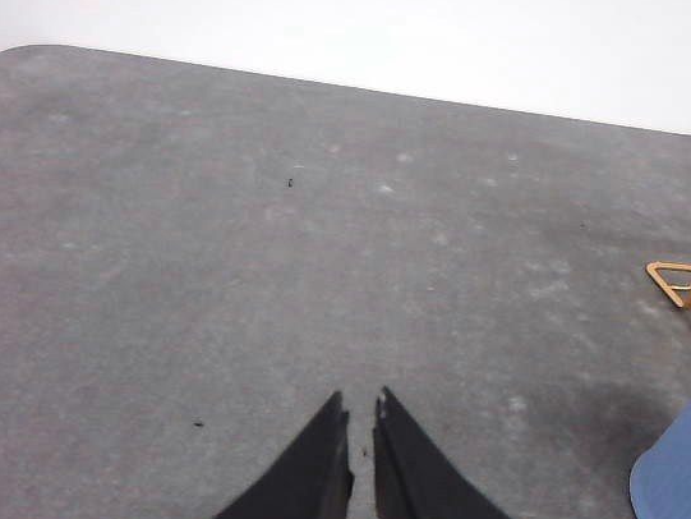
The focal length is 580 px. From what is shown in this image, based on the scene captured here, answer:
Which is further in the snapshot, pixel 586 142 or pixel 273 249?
pixel 586 142

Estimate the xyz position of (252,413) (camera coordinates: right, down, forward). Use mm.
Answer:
(-42, 69, 260)

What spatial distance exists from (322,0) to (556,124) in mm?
302

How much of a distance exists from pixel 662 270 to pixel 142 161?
400 millimetres

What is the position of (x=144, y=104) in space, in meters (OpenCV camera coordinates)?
(-0.193, -0.150, 0.571)

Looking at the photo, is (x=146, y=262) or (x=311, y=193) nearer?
(x=146, y=262)

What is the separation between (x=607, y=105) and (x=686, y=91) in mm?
89

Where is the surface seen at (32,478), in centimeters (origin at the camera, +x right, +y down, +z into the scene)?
(-11.8, 8.3, 22.2)

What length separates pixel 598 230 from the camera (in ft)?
1.510

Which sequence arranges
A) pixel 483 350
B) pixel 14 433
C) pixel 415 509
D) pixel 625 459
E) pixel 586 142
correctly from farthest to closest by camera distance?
pixel 586 142 > pixel 483 350 > pixel 625 459 > pixel 14 433 > pixel 415 509

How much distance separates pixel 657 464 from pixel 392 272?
18.4 centimetres

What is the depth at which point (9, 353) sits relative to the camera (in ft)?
0.902

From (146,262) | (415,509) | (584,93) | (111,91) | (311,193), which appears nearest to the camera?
(415,509)

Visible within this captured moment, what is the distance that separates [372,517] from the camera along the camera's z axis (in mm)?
224

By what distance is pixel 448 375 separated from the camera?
29.7 cm

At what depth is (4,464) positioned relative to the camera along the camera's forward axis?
0.225m

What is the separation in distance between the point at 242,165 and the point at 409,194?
0.140 metres

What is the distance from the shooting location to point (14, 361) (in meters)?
0.271

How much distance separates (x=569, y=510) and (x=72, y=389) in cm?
22.0

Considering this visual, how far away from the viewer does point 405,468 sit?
0.092 m

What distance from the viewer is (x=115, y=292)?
32.2 cm

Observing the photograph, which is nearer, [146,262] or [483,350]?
[483,350]

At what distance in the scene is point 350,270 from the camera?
0.368m
